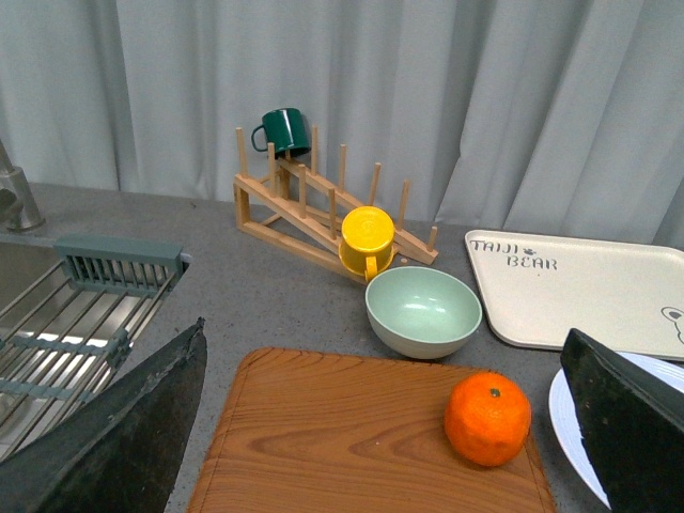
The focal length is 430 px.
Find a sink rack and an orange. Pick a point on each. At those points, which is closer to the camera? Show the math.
Sink rack: pixel (75, 321), depth ≈ 62.3 cm
Orange: pixel (488, 418), depth ≈ 35.8 cm
Comparison: 35.8 < 62.3
Closer to the camera: orange
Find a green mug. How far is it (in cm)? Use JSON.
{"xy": [285, 131], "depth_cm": 70.3}
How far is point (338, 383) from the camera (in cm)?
45.8
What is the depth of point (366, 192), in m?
0.779
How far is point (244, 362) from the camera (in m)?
0.475
